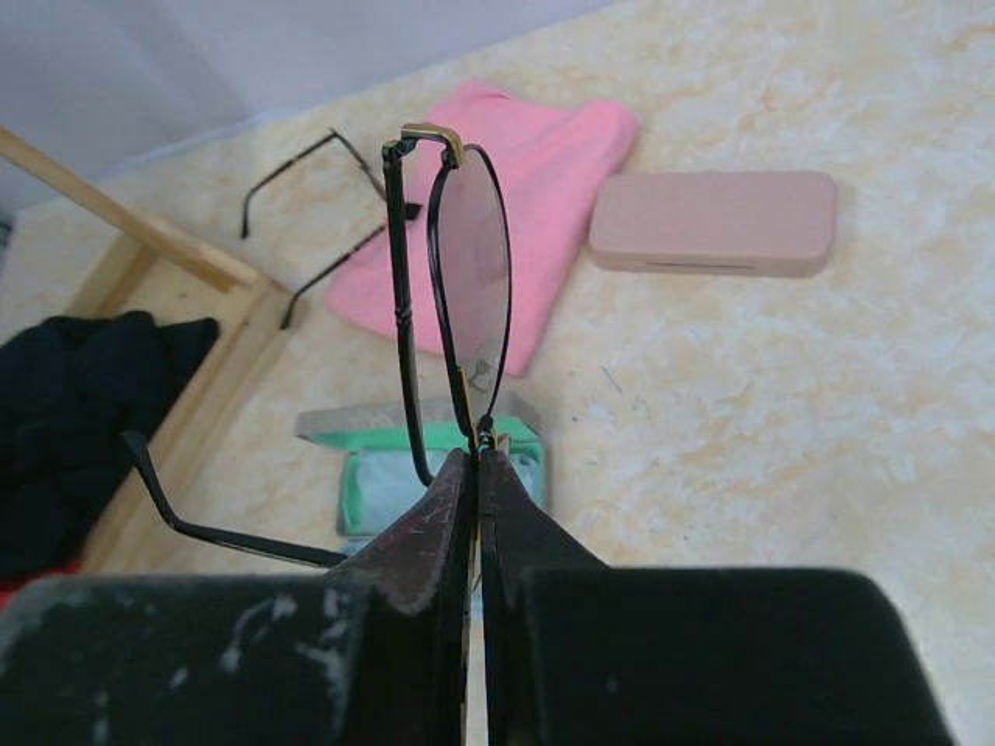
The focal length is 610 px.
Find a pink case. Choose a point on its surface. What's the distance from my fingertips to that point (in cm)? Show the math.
Where the fingertips would meet: pixel (482, 460), depth ~ 14.9 cm
Pink case: pixel (714, 223), depth ~ 42.2 cm
Forward = object depth - fingertip depth = 42.2 - 14.9 = 27.3 cm
Right of the fingertips ~ 15.5 cm
Down from the fingertips ~ -12.8 cm
Straight-line distance = sqrt(forward**2 + right**2 + down**2) = sqrt(27.3**2 + 15.5**2 + (-12.8)**2) = 33.9 cm
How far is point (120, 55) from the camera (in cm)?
60.2
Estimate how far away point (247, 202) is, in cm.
63.7
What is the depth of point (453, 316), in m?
0.12
